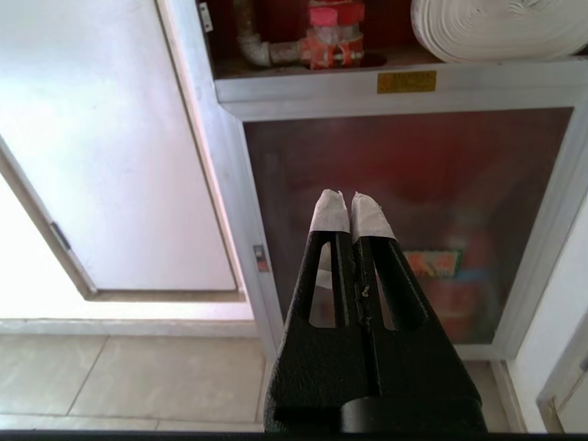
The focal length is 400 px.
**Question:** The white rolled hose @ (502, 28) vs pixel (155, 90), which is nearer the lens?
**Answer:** the white rolled hose @ (502, 28)

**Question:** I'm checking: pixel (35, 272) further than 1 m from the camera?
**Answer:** yes

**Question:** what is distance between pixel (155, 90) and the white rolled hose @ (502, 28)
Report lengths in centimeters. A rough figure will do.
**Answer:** 71 cm

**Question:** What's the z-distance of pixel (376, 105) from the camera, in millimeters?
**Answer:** 653 mm

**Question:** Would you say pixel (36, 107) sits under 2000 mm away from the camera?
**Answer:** yes

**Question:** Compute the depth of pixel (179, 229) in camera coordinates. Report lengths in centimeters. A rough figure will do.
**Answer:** 118 cm

